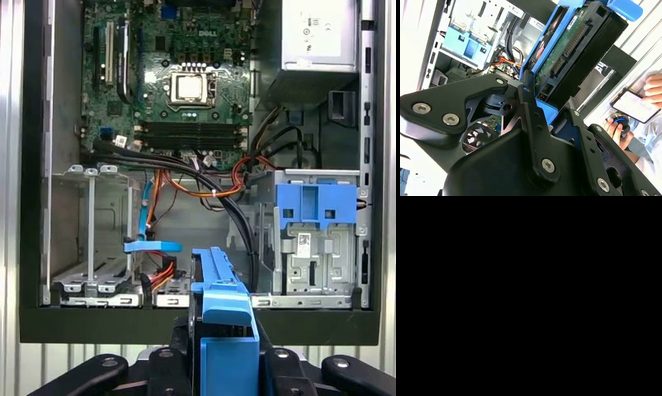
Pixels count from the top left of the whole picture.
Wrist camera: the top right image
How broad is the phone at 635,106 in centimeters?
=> roughly 8.4 cm
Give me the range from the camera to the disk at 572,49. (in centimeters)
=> roughly 12.6 cm
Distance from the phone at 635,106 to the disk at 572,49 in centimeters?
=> roughly 54.6 cm
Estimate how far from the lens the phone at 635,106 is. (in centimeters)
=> roughly 55.6 cm
